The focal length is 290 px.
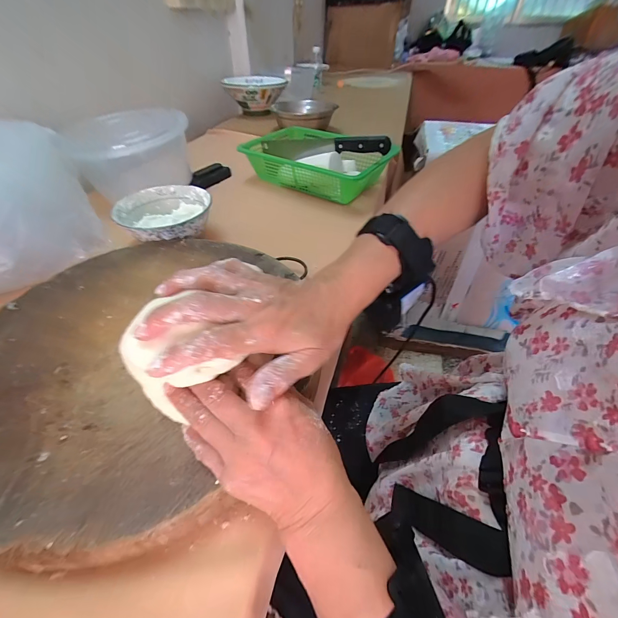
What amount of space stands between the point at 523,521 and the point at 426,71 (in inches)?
94.13

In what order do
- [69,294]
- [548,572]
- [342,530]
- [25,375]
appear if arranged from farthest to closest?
[69,294]
[25,375]
[342,530]
[548,572]

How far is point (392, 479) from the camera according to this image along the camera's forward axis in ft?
1.064

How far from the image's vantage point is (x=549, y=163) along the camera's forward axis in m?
0.199

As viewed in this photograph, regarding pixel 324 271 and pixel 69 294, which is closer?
pixel 324 271

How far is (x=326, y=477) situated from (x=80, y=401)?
0.219m

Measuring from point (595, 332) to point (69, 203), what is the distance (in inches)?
24.28

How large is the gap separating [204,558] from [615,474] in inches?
9.95

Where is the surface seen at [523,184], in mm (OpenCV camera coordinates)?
(162, -94, 223)

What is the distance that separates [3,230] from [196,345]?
1.263 ft

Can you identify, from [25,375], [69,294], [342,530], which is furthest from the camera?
[69,294]

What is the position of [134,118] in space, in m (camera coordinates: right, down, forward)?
(-0.340, -0.372, 0.574)

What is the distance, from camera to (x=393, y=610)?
16.1 centimetres

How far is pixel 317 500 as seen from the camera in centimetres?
19.0

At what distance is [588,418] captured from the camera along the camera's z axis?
0.157 metres

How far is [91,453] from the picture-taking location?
0.224 m

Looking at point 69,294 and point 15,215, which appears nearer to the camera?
point 69,294

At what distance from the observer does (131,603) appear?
0.630ft

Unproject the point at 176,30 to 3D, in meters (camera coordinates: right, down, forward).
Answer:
(-0.434, -0.911, 0.965)

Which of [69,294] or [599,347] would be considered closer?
[599,347]

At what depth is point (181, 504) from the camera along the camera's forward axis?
0.203 meters

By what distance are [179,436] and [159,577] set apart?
0.089 metres

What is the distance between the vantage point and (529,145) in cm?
21.1
